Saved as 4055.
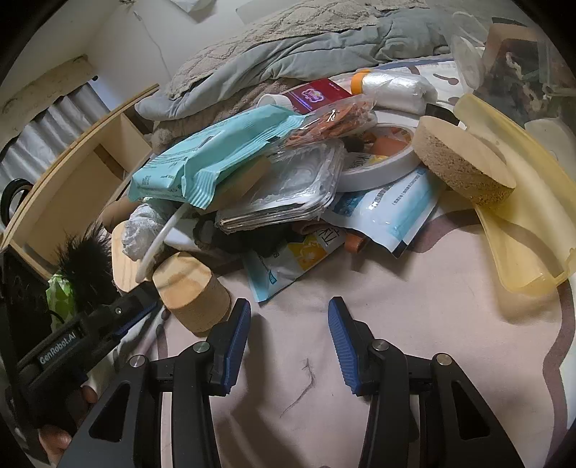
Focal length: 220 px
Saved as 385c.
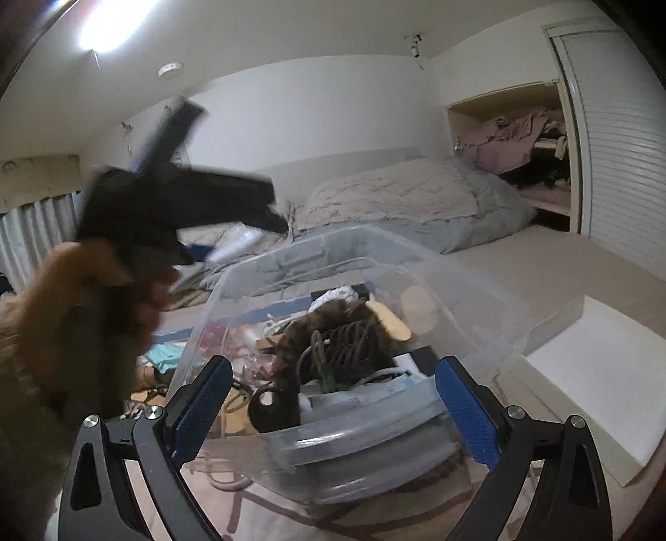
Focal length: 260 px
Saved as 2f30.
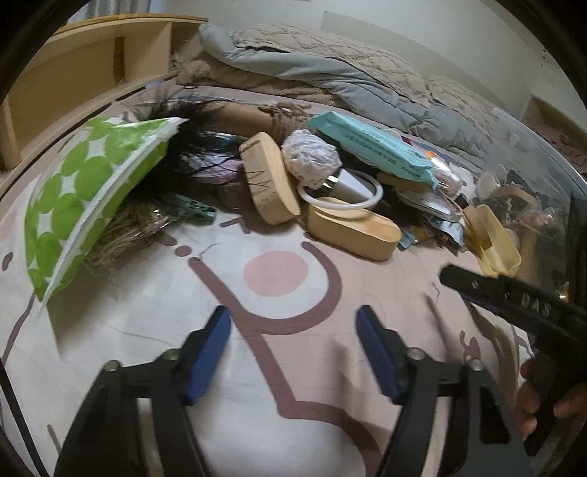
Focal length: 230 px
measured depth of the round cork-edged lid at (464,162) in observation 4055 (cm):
6.9
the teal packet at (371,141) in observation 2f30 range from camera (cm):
18.6
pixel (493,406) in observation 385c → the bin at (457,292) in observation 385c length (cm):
15.5
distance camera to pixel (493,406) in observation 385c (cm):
7.1
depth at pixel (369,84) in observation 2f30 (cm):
52.1
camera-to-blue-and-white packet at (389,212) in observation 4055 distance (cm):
10.2
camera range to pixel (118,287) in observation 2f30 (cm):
12.9
